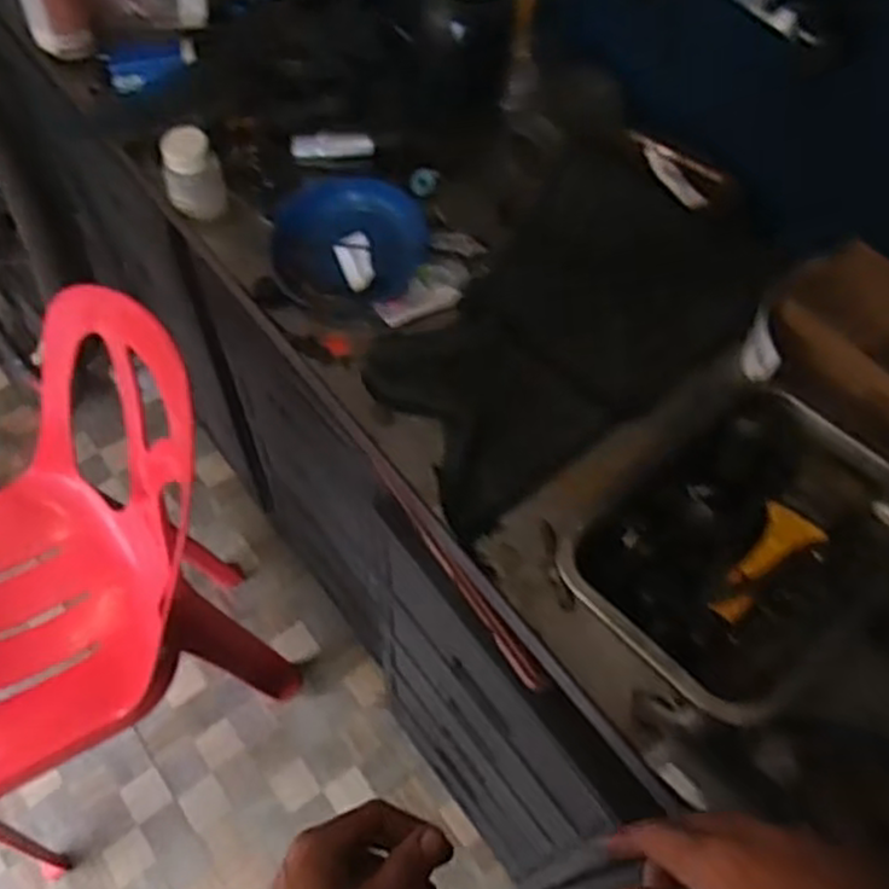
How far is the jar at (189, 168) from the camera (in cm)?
80.3
